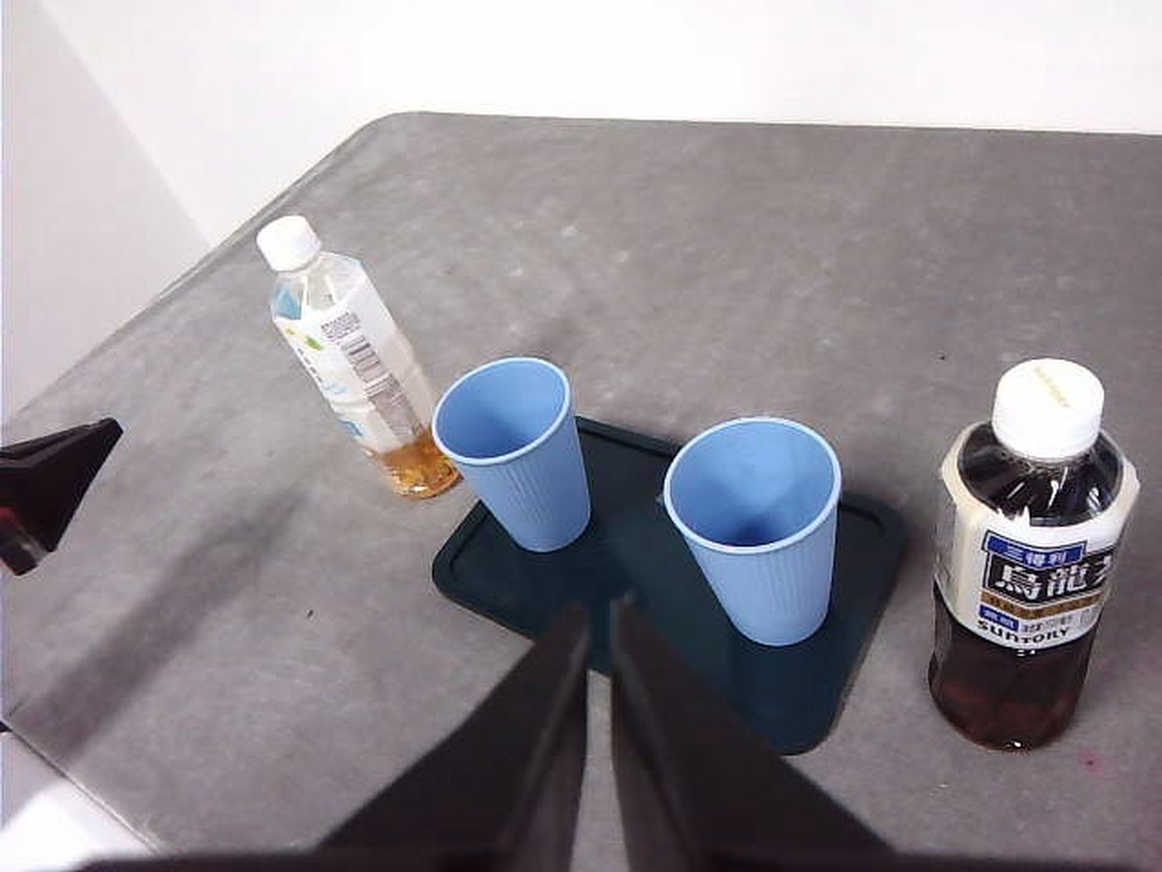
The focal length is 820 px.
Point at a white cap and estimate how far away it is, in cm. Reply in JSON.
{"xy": [1046, 409], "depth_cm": 25.7}
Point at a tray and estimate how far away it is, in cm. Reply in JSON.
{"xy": [788, 691], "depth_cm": 42.2}
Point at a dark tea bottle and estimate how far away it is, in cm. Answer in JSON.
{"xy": [1039, 495], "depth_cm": 26.8}
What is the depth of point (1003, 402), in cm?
26.4
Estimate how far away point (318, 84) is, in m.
1.09
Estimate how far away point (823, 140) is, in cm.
76.6
